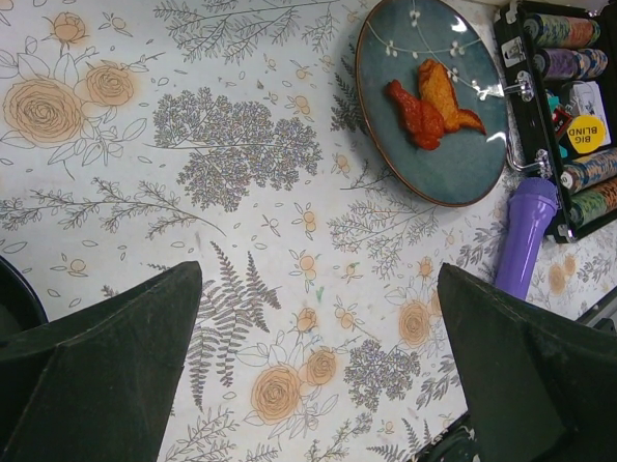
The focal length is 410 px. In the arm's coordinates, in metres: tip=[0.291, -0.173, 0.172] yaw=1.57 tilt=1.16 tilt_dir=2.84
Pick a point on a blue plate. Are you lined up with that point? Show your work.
Blue plate: pixel (411, 28)
Where the gripper would land, going straight down: (195, 285)
Offset right in the picture: about 0.186 m
Offset up in the picture: about 0.254 m
Picture right, in the arm's axes = (cos(yaw), sin(yaw)) = (cos(1.57), sin(1.57)) = (0.001, 1.000)
Picture up, in the arm's axes = (-sin(yaw), cos(yaw)) = (-1.000, 0.001)
Move = offset right * picture right + offset up * picture up = 0.186 * (0.001, 1.000) + 0.254 * (-1.000, 0.001) = (-0.254, 0.186) m
New position = tip + move = (0.291, -0.173) + (-0.254, 0.186) = (0.037, 0.013) m
Distance to move = sqrt((-0.254)^2 + 0.186^2) = 0.315 m
Lined up (within 0.02 m)? 0.315 >= 0.02, so no
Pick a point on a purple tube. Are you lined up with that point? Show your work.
Purple tube: pixel (533, 204)
Where the gripper would land, going straight down: (195, 285)
Offset right in the picture: about 0.348 m
Offset up in the picture: about 0.095 m
Picture right, in the arm's axes = (cos(yaw), sin(yaw)) = (cos(1.57), sin(1.57)) = (0.001, 1.000)
Picture up, in the arm's axes = (-sin(yaw), cos(yaw)) = (-1.000, 0.001)
Move = offset right * picture right + offset up * picture up = 0.348 * (0.001, 1.000) + 0.095 * (-1.000, 0.001) = (-0.095, 0.348) m
New position = tip + move = (0.291, -0.173) + (-0.095, 0.348) = (0.196, 0.175) m
Distance to move = sqrt((-0.095)^2 + 0.348^2) = 0.361 m
Lined up (within 0.02 m)? 0.361 >= 0.02, so no
